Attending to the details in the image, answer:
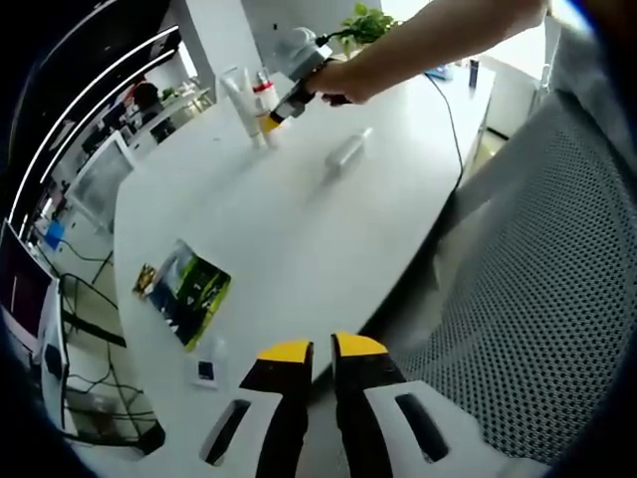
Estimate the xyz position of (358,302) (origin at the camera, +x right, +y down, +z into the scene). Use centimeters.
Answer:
(3.7, 6.4, 20.5)

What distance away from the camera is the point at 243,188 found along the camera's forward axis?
1.115 feet

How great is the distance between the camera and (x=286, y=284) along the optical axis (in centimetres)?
23.0

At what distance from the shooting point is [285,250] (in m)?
0.26

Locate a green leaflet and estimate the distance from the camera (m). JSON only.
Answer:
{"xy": [189, 289], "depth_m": 0.245}

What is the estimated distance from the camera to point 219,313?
8.78 inches

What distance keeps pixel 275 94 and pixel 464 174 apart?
0.39 metres

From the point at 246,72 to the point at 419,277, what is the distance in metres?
0.45

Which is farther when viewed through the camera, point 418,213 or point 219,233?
point 219,233

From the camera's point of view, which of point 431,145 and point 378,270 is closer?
point 378,270

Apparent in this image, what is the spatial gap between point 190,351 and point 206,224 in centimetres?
20.0

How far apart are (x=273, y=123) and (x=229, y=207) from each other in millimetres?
161

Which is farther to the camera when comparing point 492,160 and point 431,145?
point 431,145

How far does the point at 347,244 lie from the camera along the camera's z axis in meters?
0.24

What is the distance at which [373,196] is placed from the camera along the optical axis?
276 millimetres

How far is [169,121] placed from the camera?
2.52 metres

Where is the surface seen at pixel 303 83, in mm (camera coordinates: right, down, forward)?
(-27, -221, 240)

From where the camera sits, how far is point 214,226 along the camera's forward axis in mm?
304
